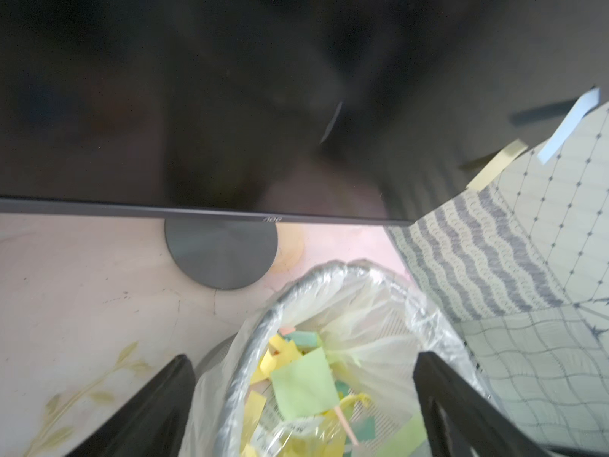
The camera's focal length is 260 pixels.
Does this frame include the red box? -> no
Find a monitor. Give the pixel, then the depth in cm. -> (103, 119), 14.3 centimeters
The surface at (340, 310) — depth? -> 27.4 centimeters
